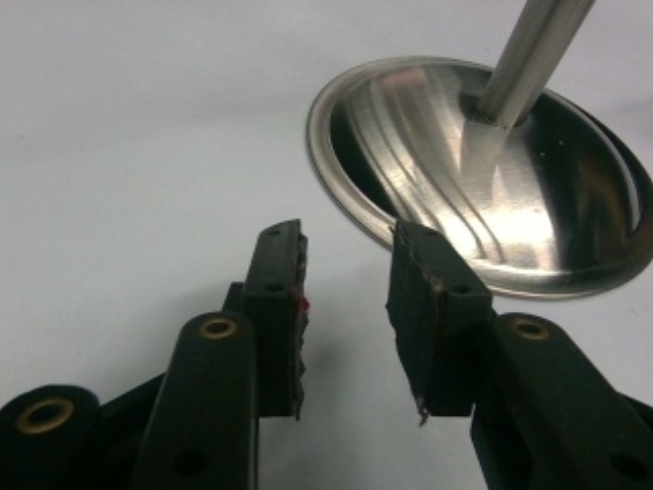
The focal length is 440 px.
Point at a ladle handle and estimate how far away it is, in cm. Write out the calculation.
Position in the image: (517, 60)
Opposite edges: (508, 42), (554, 68)
Size in pixels = √((554 − 508)² + (68 − 42)²) = 53 px
Real size ≈ 1.8 cm
Depth = focal length × real size ÷ size in pixels = 440 × 1.8 ÷ 53 = 14.9 cm
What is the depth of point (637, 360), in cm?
13.4
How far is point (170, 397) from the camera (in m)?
0.057
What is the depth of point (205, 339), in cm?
6.8
